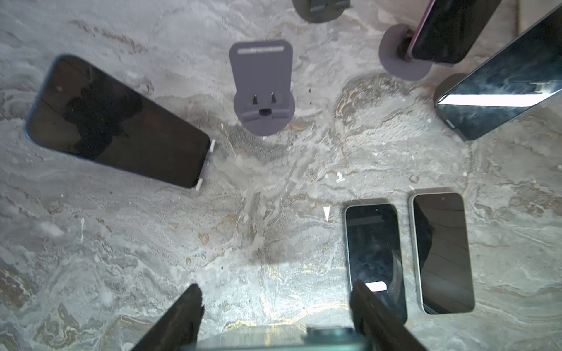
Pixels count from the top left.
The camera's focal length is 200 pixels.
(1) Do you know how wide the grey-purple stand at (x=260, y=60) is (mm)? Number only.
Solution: 58
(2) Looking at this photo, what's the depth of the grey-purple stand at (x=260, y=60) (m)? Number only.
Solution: 0.182
